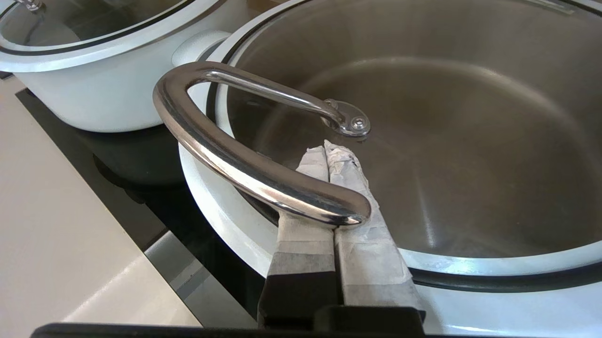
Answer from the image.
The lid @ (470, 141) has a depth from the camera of 28 cm.
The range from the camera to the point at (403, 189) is 26 cm.
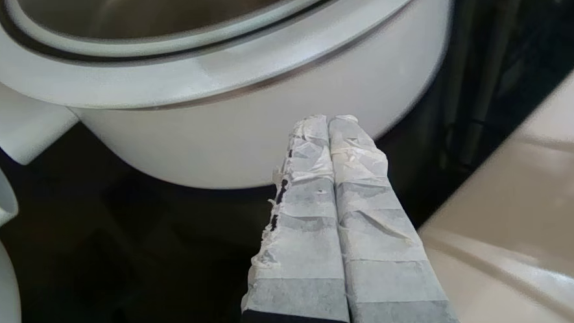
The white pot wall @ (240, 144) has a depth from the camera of 25 cm.
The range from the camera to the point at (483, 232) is 26 cm.
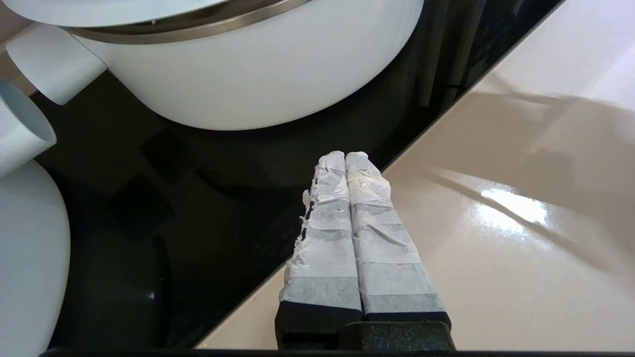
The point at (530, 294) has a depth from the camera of 20 cm.
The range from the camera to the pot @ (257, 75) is 22 cm.
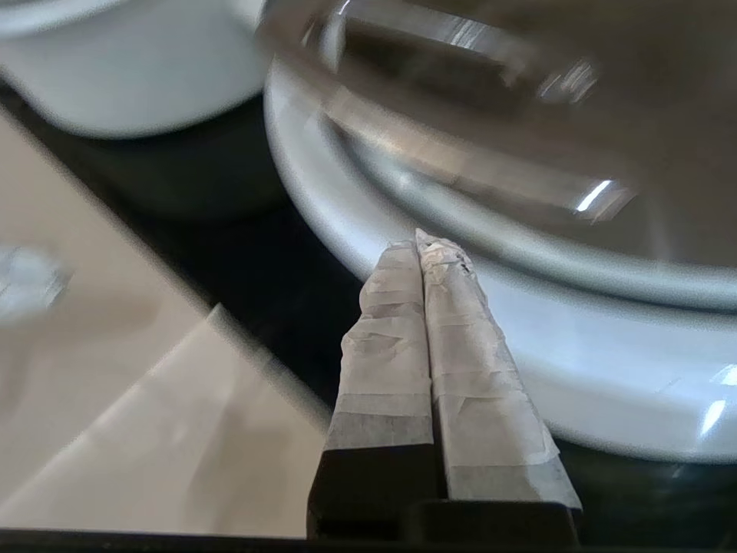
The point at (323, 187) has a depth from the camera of 17 cm.
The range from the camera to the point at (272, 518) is 22 cm.
